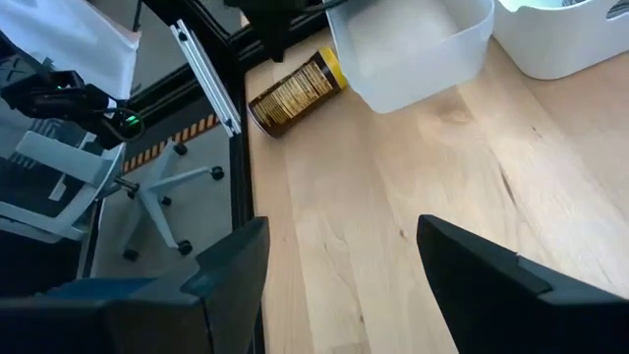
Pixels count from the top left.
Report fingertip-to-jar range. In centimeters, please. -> 25.2 cm
